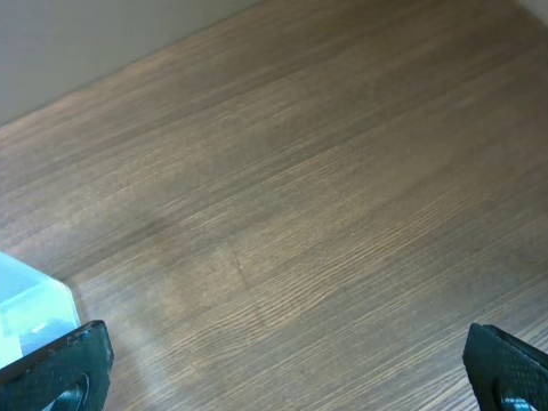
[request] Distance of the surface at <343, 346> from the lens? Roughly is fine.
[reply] 33cm
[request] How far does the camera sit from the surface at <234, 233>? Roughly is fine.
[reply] 39cm
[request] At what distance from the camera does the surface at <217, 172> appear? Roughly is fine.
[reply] 42cm
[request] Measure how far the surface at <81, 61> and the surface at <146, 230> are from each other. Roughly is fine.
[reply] 24cm
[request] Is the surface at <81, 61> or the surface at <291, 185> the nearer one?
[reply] The surface at <291, 185>
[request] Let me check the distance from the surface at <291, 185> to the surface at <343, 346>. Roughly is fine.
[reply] 17cm
